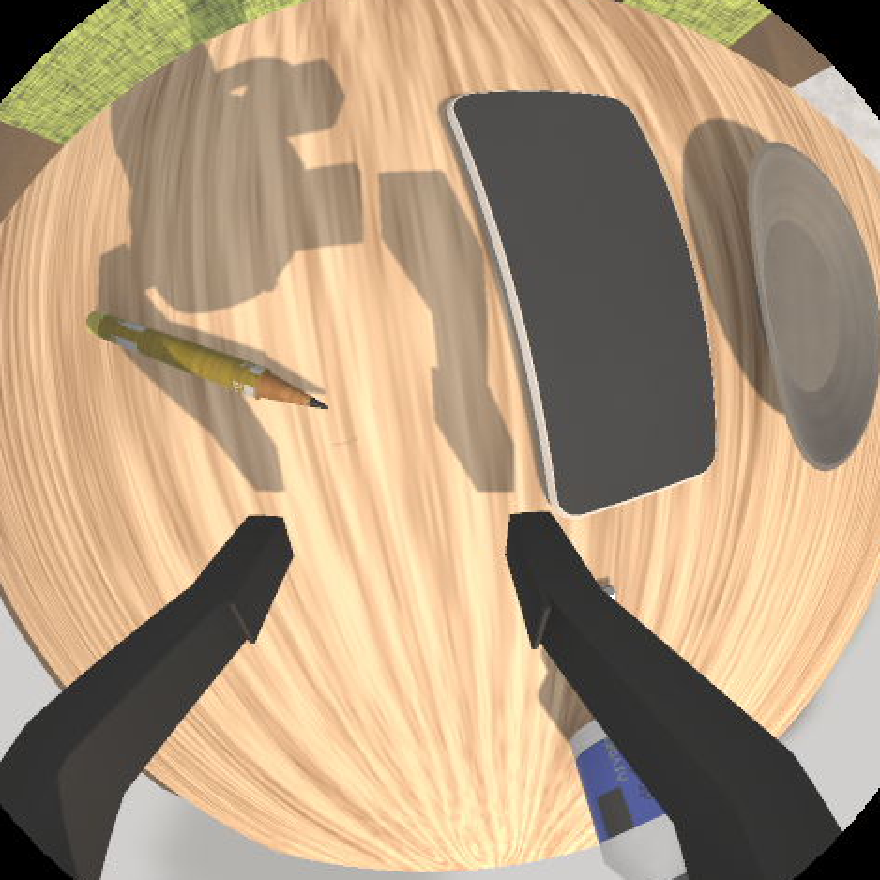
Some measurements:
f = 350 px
1. Which way should I jog the tool to line it up with the phone, left or right? Answer in JSON.
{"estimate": "right"}
2. Which way should I jog the tool to line it up with the pen, left or right? Answer in JSON.
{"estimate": "left"}
3. Which way should I jog the tool to line it up with pixel (738, 304), left or right? Answer in JSON.
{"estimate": "right"}
4. Which way should I jog the tool to line it up with the bottle, left or right? Answer in JSON.
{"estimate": "right"}
5. Which way should I jog the tool to line it up with pixel (130, 293), left or right? Answer in JSON.
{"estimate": "left"}
6. Which way should I jog the tool to line it up with pixel (535, 74), left or right? Answer in JSON.
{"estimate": "right"}
7. How far does the TCP still need to travel forward to reach the level of the pen? Use cm. Answer in JSON.
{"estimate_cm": 1.5}
8. Estimate the camera's range to the bottle. Use cm. Answer in JSON.
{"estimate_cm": 9.8}
